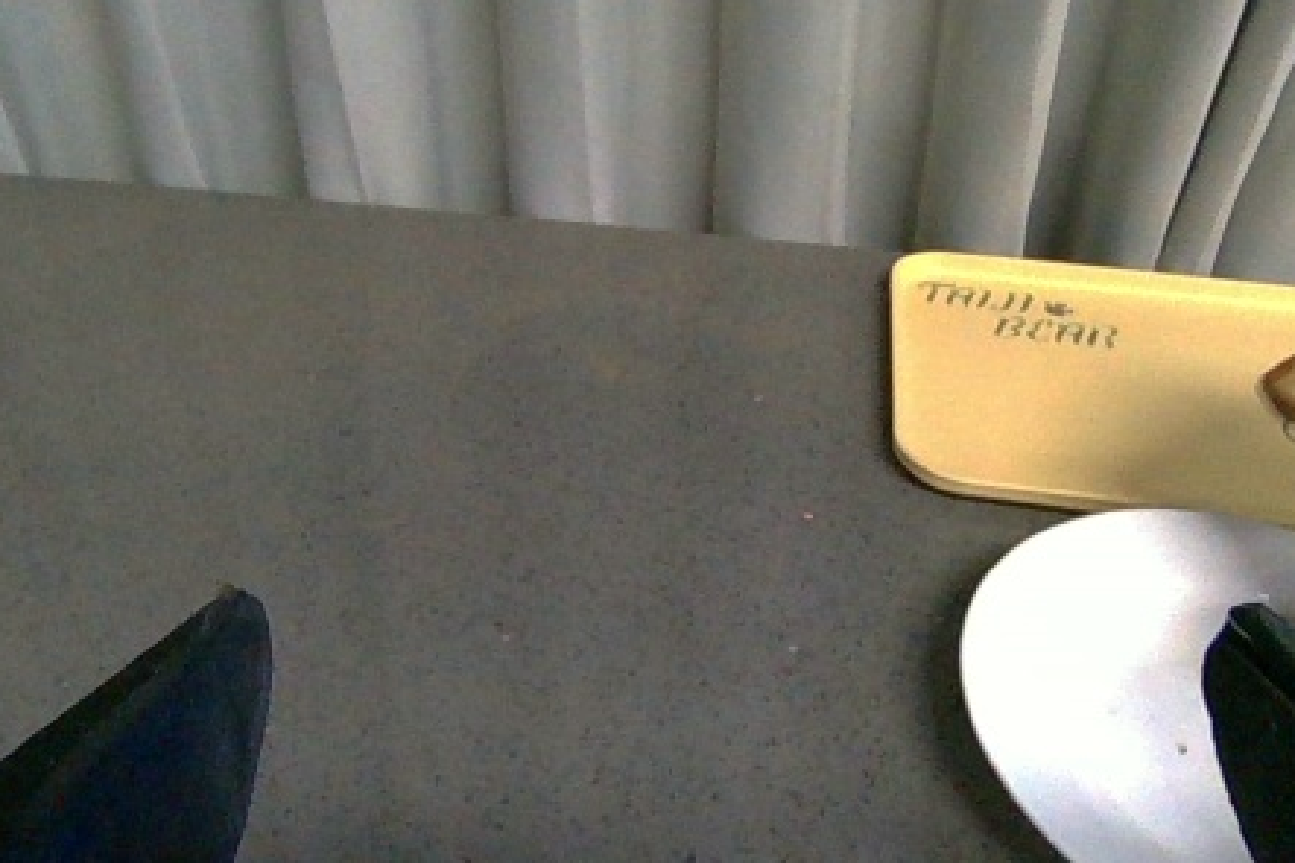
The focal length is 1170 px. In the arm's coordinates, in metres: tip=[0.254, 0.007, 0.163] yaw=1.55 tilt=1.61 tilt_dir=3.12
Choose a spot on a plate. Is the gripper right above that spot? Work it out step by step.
Plate: at (1094, 694)
Where the gripper would land: below the picture
Gap right in the picture ≈ 0.164 m
Gap up in the picture ≈ 0.232 m
Picture right, in the arm's axes = (cos(yaw), sin(yaw)) = (cos(1.55), sin(1.55)) = (0.021, 1.000)
Picture up, in the arm's axes = (-sin(yaw), cos(yaw)) = (-1.000, 0.021)
Move = gap right × picture right + gap up × picture up = 0.164 × (0.021, 1.000) + 0.232 × (-1.000, 0.021) = (-0.229, 0.169) m
Target = tip + move = (0.254, 0.007) + (-0.229, 0.169) = (0.025, 0.176) m
Distance to move = √((-0.229)² + 0.169²) = 0.285 m
Lined up (within 0.02 m)? 0.285 ≥ 0.02, so no
